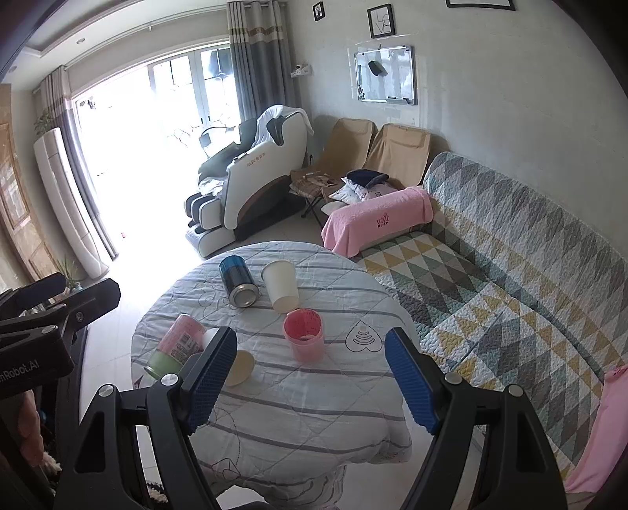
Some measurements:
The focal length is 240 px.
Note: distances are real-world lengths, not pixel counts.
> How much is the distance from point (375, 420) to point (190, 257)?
Just about 2.10 m.
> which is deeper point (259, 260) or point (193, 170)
Point (193, 170), I'd say.
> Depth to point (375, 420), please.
Roughly 0.30 m.
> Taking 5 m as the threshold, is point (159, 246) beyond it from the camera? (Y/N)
N
